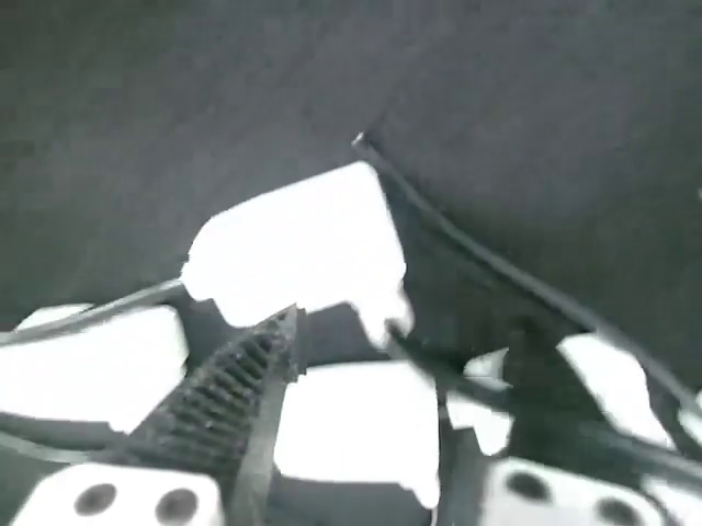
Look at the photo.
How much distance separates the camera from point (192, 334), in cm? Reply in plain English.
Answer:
Seen from the camera, point (192, 334) lies at a depth of 16.4 cm.
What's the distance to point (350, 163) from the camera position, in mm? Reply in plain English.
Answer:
From the lens, point (350, 163) is about 136 mm away.
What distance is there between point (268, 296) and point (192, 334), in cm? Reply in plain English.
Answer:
From point (268, 296) to point (192, 334) it is 3.7 cm.
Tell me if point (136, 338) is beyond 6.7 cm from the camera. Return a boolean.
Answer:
true
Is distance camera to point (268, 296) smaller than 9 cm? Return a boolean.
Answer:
false
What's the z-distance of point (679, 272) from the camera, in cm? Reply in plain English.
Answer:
Point (679, 272) is at a depth of 14.7 cm.
